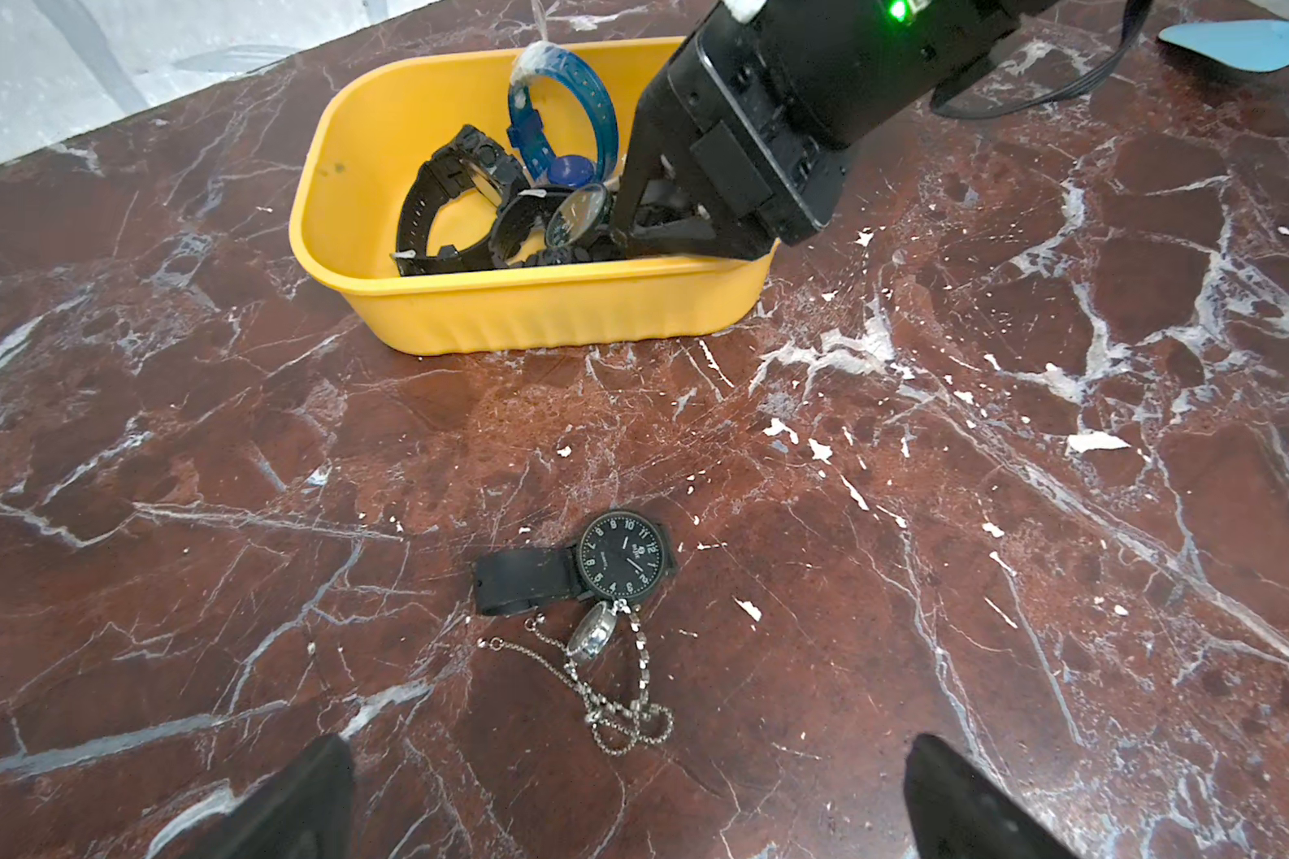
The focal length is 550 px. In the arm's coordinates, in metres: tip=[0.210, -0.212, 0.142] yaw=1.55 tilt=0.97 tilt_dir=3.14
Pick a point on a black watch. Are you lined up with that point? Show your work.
Black watch: pixel (618, 563)
Where the gripper would land if lowered vertically: (642, 773)
Gap right in the image: about -0.010 m
Gap up in the image: about 0.076 m
Image right, in the arm's axes = (cos(yaw), sin(yaw)) = (cos(1.55), sin(1.55)) = (0.021, 1.000)
Image up, in the arm's axes = (-sin(yaw), cos(yaw)) = (-1.000, 0.021)
Move = gap right * image right + gap up * image up = -0.010 * (0.021, 1.000) + 0.076 * (-1.000, 0.021) = (-0.076, -0.008) m
Target = tip + move = (0.210, -0.212) + (-0.076, -0.008) = (0.134, -0.220) m
Length of the move = sqrt((-0.076)^2 + (-0.008)^2) = 0.076 m
Lined up (within 0.02 m)? 0.076 >= 0.02, so no
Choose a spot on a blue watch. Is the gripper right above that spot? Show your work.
Blue watch: pixel (553, 62)
Where the gripper would land if lowered vertically: (642, 773)
Gap right in the image: about -0.043 m
Gap up in the image: about 0.306 m
Image right, in the arm's axes = (cos(yaw), sin(yaw)) = (cos(1.55), sin(1.55)) = (0.021, 1.000)
Image up, in the arm's axes = (-sin(yaw), cos(yaw)) = (-1.000, 0.021)
Move = gap right * image right + gap up * image up = -0.043 * (0.021, 1.000) + 0.306 * (-1.000, 0.021) = (-0.307, -0.037) m
Target = tip + move = (0.210, -0.212) + (-0.307, -0.037) = (-0.097, -0.249) m
Length of the move = sqrt((-0.307)^2 + (-0.037)^2) = 0.309 m
Lined up (within 0.02 m)? 0.309 >= 0.02, so no
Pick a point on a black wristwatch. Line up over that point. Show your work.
Black wristwatch: pixel (471, 160)
Where the gripper would land if lowered vertically: (642, 773)
Gap right in the image: about -0.091 m
Gap up in the image: about 0.274 m
Image right, in the arm's axes = (cos(yaw), sin(yaw)) = (cos(1.55), sin(1.55)) = (0.021, 1.000)
Image up, in the arm's axes = (-sin(yaw), cos(yaw)) = (-1.000, 0.021)
Move = gap right * image right + gap up * image up = -0.091 * (0.021, 1.000) + 0.274 * (-1.000, 0.021) = (-0.276, -0.085) m
Target = tip + move = (0.210, -0.212) + (-0.276, -0.085) = (-0.066, -0.297) m
Length of the move = sqrt((-0.276)^2 + (-0.085)^2) = 0.289 m
Lined up before the move (within 0.02 m)? 0.289 >= 0.02, so no
